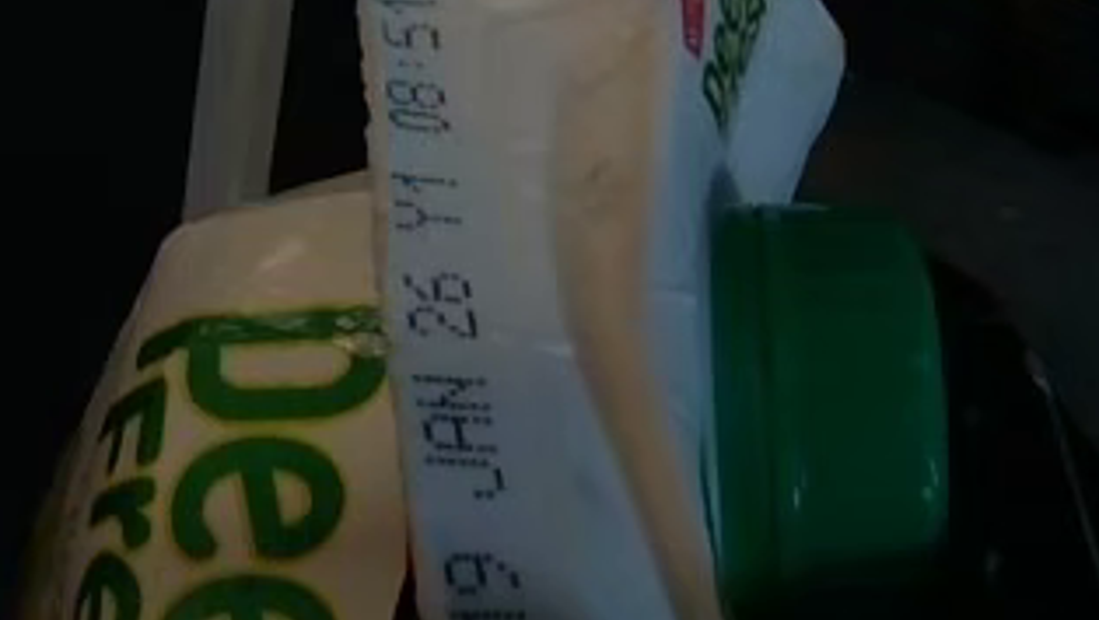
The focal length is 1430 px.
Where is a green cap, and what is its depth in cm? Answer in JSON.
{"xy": [827, 485], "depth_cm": 7.3}
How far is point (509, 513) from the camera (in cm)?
6.7
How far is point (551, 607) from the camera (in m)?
0.065
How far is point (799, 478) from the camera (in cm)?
7.3
